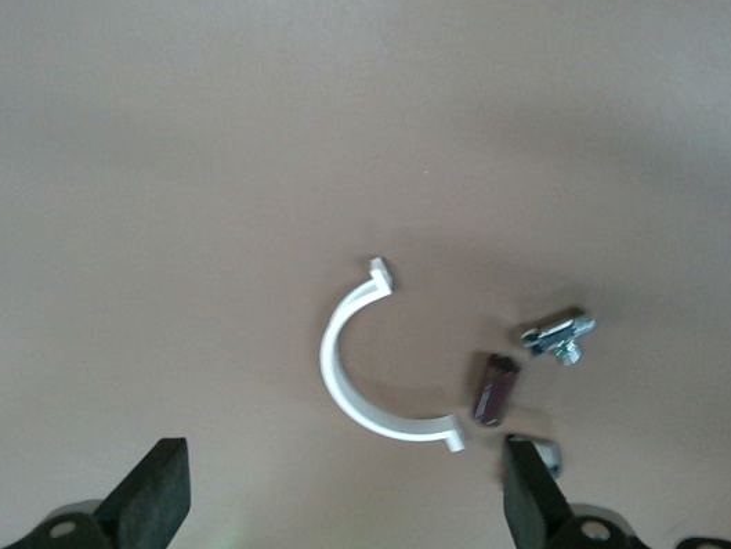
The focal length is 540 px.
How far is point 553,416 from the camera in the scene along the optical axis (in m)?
0.490

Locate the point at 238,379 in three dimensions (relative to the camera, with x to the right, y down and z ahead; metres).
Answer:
(-0.122, 0.101, 0.519)

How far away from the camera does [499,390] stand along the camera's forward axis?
1.516 feet

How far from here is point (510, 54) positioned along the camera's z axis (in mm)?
376

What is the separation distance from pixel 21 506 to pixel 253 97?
558mm

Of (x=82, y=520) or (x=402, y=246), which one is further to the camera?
(x=402, y=246)

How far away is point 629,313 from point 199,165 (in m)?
0.376

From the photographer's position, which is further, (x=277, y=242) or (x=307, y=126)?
(x=277, y=242)

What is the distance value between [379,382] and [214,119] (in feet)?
0.884

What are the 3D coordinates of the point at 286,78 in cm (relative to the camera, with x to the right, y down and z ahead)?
(-5.9, -14.8, 40.2)

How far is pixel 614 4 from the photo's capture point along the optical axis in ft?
1.163

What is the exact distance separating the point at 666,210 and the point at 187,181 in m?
0.383

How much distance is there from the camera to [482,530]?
0.555 m

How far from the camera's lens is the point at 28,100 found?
1.434ft

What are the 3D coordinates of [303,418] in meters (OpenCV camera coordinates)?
(-0.061, 0.140, 0.527)

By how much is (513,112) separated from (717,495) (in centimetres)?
41.7

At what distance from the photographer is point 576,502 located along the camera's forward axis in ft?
1.718

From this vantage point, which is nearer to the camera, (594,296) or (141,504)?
(141,504)

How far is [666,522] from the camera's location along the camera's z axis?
521 mm

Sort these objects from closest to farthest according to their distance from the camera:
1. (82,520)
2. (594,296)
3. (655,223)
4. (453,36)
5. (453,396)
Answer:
(82,520) < (453,36) < (655,223) < (594,296) < (453,396)

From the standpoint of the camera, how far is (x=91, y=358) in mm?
533

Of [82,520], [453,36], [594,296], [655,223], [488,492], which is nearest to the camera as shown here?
[82,520]

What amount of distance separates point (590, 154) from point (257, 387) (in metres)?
0.360
